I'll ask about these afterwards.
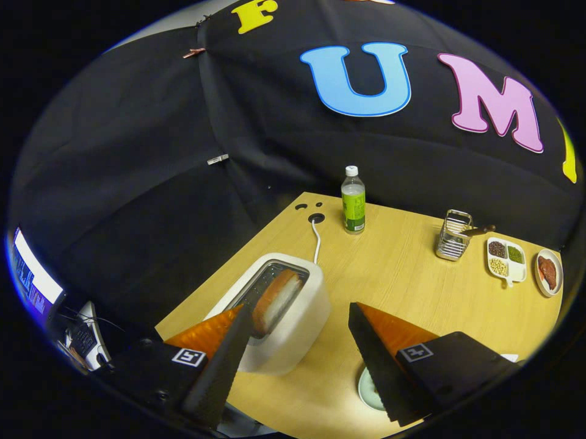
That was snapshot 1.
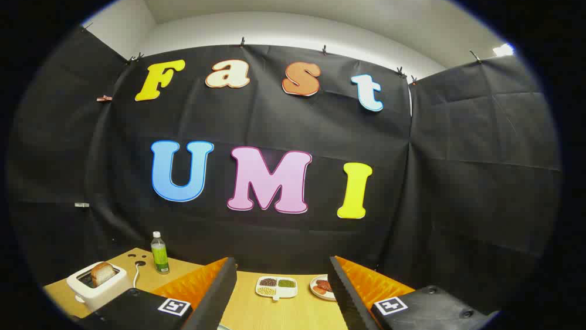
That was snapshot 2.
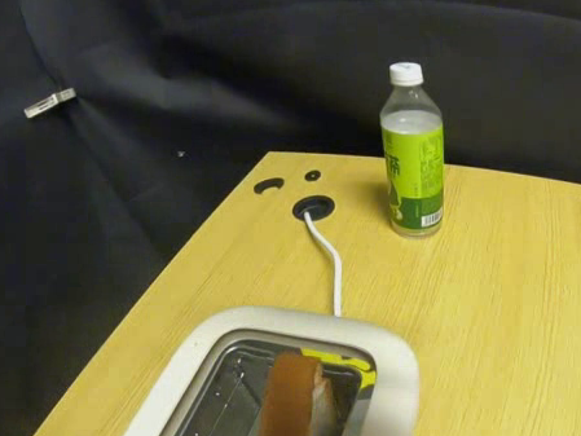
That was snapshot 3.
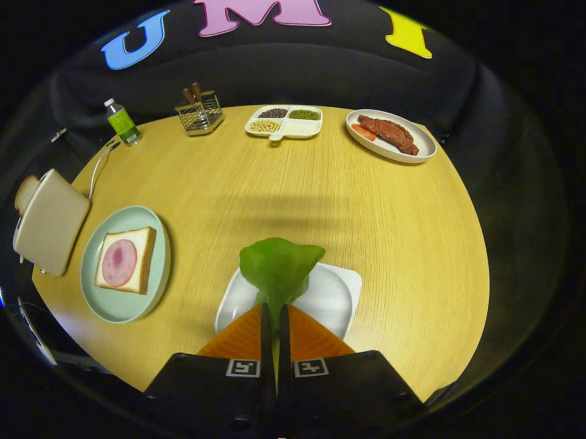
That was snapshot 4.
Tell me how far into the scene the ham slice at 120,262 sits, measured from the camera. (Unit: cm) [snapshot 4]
20.1 centimetres.

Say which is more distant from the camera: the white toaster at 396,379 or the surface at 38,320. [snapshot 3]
The surface at 38,320.

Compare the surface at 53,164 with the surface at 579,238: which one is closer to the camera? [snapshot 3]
The surface at 579,238.

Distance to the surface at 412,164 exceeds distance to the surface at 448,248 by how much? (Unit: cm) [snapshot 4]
9.8 centimetres.

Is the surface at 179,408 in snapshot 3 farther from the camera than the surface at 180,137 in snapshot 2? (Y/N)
N.

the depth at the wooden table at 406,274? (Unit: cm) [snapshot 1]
39.8 centimetres.

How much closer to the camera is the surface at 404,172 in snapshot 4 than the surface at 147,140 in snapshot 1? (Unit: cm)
25.8 centimetres.

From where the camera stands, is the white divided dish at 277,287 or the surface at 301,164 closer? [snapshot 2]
The white divided dish at 277,287.

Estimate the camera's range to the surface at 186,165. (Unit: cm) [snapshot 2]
77.9 centimetres.

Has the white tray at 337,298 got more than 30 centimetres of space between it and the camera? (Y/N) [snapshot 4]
N.

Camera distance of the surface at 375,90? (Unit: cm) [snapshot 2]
93.9 centimetres.

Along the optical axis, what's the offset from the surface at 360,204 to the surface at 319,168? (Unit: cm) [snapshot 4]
4.5 centimetres.

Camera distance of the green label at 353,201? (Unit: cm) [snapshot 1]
49.3 centimetres.

